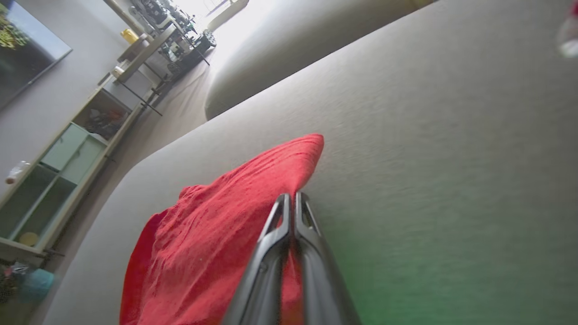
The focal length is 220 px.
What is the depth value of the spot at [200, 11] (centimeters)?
Its depth is about 324.7 centimeters.
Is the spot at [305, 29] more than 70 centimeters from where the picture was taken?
No.
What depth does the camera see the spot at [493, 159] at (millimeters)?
Close to 135 millimeters.
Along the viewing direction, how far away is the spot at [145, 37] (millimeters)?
About 2475 millimeters from the camera.
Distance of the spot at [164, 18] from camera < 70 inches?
No.
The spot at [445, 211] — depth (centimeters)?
I'd say 13.5 centimeters.
